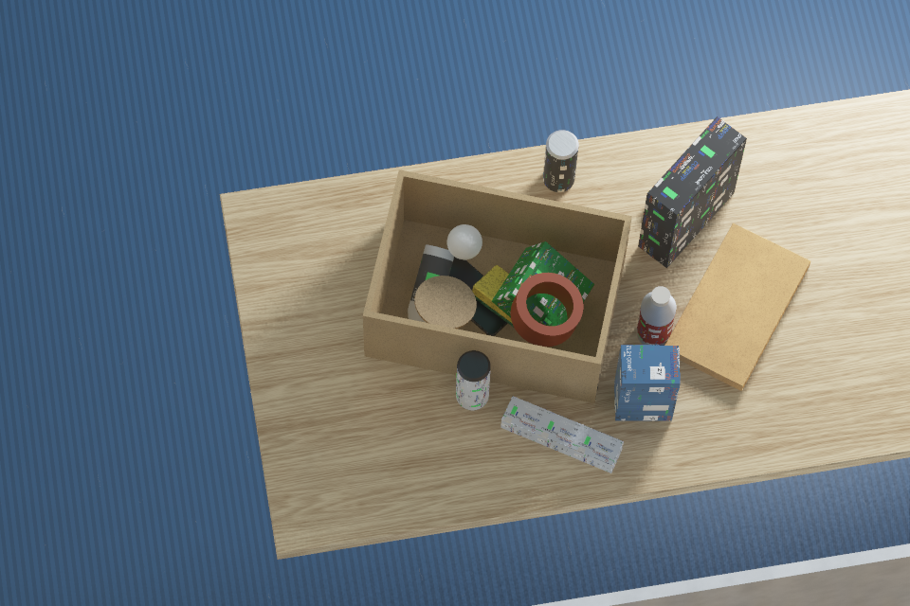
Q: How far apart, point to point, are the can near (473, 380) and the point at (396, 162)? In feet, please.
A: 3.9
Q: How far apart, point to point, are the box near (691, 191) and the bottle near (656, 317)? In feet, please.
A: 0.7
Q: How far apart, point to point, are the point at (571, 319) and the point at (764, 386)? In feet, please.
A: 1.2
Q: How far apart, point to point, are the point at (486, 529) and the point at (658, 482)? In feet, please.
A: 2.6
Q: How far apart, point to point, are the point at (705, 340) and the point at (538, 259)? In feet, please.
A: 1.0
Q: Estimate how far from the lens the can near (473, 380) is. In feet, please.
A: 15.1
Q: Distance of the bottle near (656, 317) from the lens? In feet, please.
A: 15.3
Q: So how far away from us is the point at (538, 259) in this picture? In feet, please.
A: 15.4
